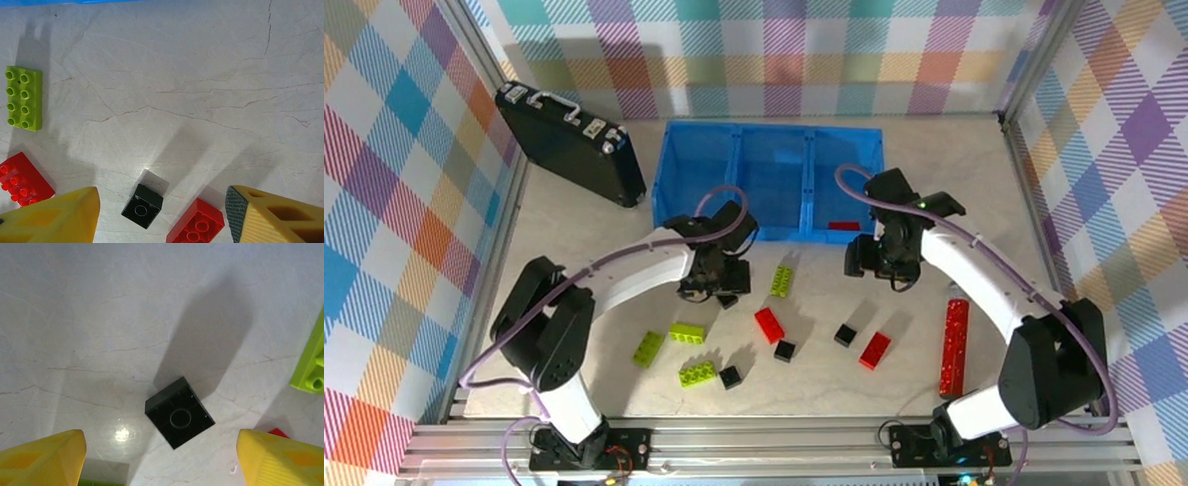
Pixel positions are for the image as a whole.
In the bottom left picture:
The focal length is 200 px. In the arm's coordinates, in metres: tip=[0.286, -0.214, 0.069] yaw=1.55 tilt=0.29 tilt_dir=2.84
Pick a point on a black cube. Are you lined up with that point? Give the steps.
Black cube: at (179, 412)
Spot straight below the gripper: (156, 415)
Error right in the image ≈ 0.014 m
Error up in the image ≈ 0.000 m
Image right, in the arm's axes = (cos(yaw), sin(yaw)) = (cos(1.55), sin(1.55)) = (0.021, 1.000)
Image up, in the arm's axes = (-sin(yaw), cos(yaw)) = (-1.000, 0.021)
Move = error right × image right + error up × image up = 0.014 × (0.021, 1.000) + 0.000 × (-1.000, 0.021) = (0.000, 0.014) m
Goal = tip + move = (0.286, -0.214) + (0.000, 0.014) = (0.286, -0.200) m
Length of the move = √(0.000² + 0.014²) = 0.014 m
Lined up (within 0.02 m)? 0.014 < 0.02, so yes
